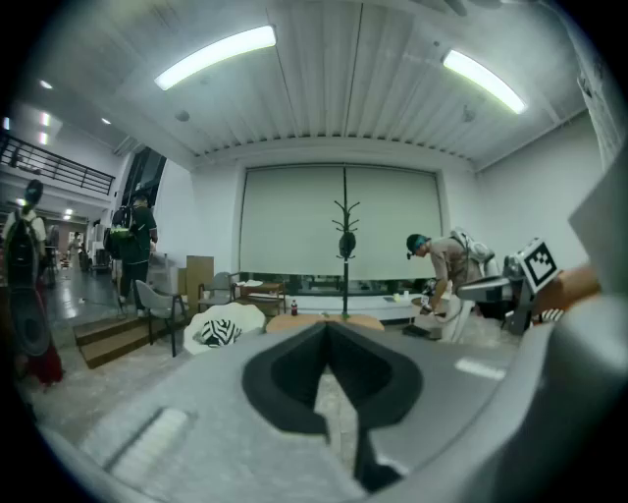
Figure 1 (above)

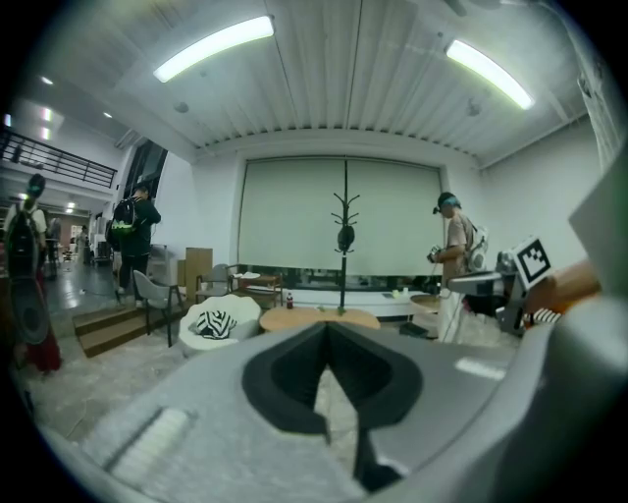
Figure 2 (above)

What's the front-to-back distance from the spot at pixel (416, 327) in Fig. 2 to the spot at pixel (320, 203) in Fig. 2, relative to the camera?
3 ft

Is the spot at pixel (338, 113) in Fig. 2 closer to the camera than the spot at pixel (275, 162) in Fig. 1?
Yes

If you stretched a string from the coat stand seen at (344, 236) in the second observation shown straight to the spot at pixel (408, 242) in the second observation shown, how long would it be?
4 ft

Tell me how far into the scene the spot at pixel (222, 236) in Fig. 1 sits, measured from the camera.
7 ft

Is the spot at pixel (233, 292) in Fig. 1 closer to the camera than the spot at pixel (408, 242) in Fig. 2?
Yes

